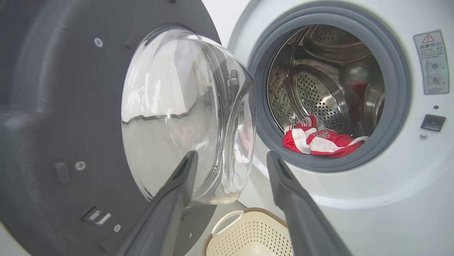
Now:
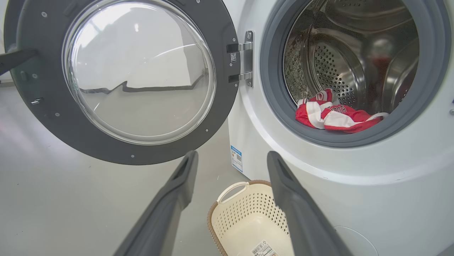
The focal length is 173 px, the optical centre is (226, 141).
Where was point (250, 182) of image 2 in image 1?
[245, 211]
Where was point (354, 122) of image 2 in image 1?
[337, 147]
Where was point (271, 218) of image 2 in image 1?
[269, 247]
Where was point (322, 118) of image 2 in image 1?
[308, 144]
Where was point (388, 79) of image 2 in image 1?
[367, 102]
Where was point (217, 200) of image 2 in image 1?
[212, 232]
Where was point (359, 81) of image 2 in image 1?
[341, 105]
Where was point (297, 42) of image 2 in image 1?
[280, 73]
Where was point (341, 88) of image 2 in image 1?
[325, 112]
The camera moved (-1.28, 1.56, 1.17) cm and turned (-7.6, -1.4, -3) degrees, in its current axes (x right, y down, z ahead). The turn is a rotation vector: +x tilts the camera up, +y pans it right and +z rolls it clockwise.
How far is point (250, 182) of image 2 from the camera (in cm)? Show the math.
Same point in image 1: (245, 211)
Lens distortion: small
Corrected for the turn = (245, 211) rotated by (7.6, 1.4, 3) degrees = (245, 187)
Disparity in x = 245 - 250 = -5 px, too small to triangulate
Estimated depth ≈ 52.2 cm
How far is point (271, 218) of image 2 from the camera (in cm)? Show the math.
Same point in image 1: (269, 247)
Lens distortion: small
Corrected for the turn = (269, 247) rotated by (7.6, 1.4, 3) degrees = (266, 220)
Disparity in x = 266 - 271 = -5 px, too small to triangulate
Estimated depth ≈ 55.6 cm
